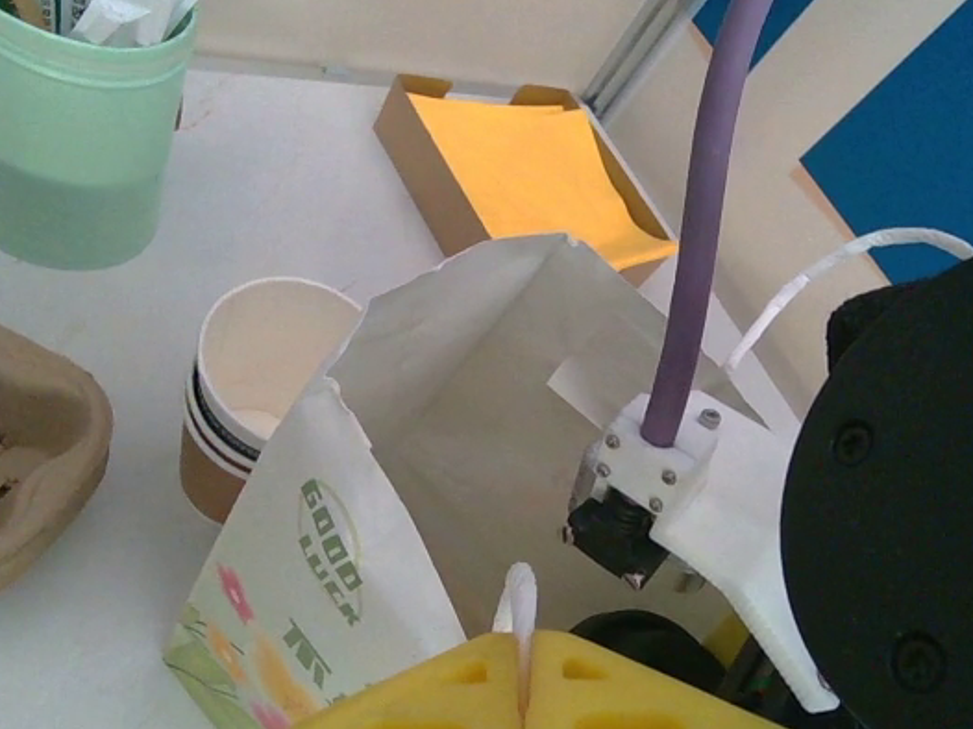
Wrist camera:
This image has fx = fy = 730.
Quick one: fingertip distance to the green cup?

37.3 cm.

